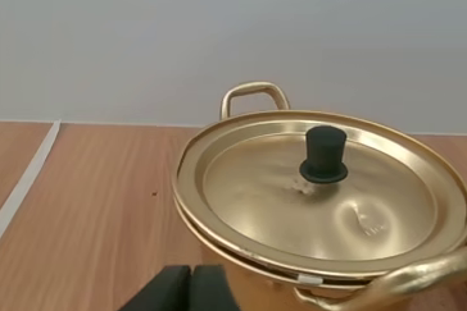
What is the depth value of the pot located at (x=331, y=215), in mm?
In camera coordinates, the pot located at (x=331, y=215) has a depth of 257 millimetres.

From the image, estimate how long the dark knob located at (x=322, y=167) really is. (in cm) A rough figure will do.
The real-world length of the dark knob located at (x=322, y=167) comes to approximately 3 centimetres.

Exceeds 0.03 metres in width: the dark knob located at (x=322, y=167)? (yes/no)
no

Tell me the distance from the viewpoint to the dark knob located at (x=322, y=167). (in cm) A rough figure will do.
The dark knob located at (x=322, y=167) is at a depth of 28 centimetres.

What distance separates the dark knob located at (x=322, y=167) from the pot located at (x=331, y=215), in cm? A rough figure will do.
From the dark knob located at (x=322, y=167) to the pot located at (x=331, y=215) it is 3 centimetres.

